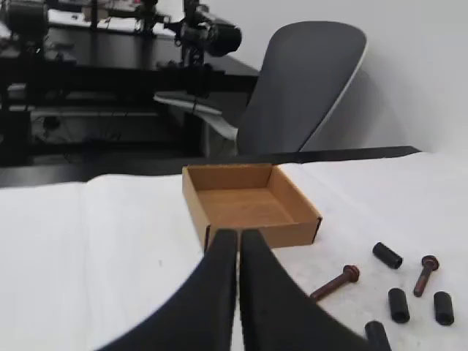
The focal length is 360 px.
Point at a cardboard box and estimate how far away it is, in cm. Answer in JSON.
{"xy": [232, 197], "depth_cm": 54.3}
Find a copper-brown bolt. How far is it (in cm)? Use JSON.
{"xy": [349, 274], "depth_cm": 40.9}
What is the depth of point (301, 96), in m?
1.014
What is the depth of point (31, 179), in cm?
51.6
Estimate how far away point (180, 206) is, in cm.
50.1
